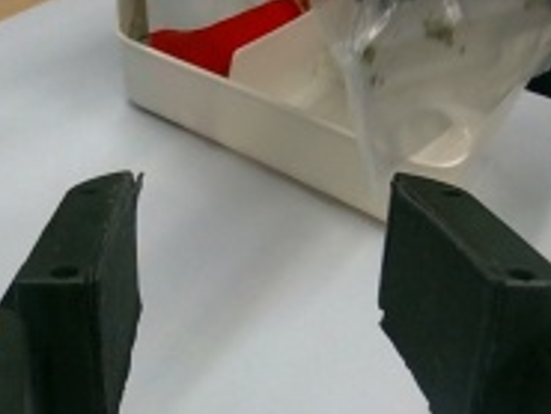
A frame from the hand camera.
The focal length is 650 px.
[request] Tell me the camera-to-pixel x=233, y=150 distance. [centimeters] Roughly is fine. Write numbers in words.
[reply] forty centimetres
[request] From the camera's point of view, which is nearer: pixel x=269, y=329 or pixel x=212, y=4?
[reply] pixel x=269, y=329
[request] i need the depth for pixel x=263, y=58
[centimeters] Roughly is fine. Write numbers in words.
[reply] thirty-nine centimetres
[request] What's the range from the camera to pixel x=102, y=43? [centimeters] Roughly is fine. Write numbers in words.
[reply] forty-eight centimetres
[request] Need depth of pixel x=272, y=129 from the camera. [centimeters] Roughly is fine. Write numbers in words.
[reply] thirty-six centimetres
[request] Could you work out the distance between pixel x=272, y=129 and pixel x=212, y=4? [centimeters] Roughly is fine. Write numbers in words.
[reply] eight centimetres
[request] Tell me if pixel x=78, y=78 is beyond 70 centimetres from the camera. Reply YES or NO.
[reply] NO
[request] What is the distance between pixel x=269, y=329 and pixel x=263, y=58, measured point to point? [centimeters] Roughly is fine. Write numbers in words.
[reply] seventeen centimetres
